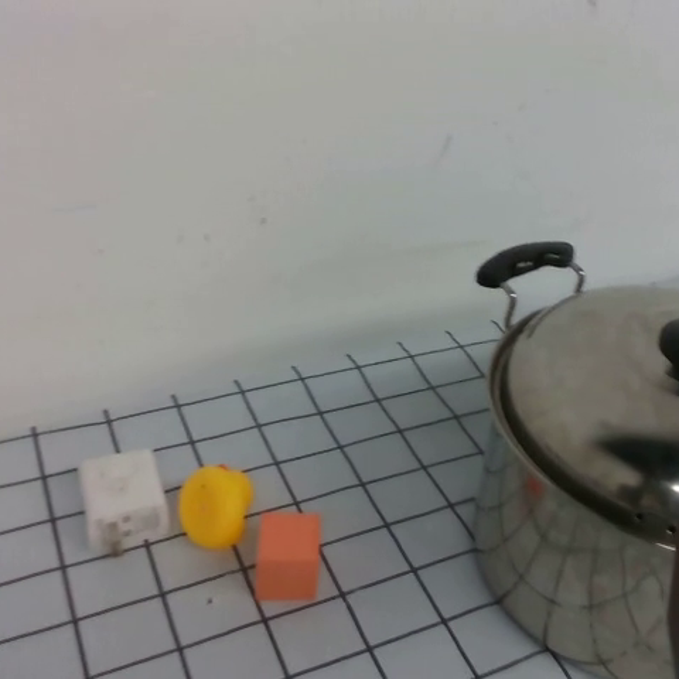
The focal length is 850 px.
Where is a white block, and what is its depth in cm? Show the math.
Pixel: (126, 509)
Edge pixels: (116, 454), (131, 545)
Size in pixels = √((131 − 116)² + (545 − 454)²) = 92 px
Real size ≈ 5.9 cm
Depth = focal length × real size / size in pixels = 850 × 5.9 / 92 = 54.5 cm
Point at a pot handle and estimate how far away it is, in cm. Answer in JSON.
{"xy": [519, 260], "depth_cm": 54.9}
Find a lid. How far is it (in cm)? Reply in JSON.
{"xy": [648, 396], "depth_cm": 43.8}
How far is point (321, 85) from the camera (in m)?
0.572
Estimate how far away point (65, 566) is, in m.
0.508
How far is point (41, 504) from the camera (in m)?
0.544
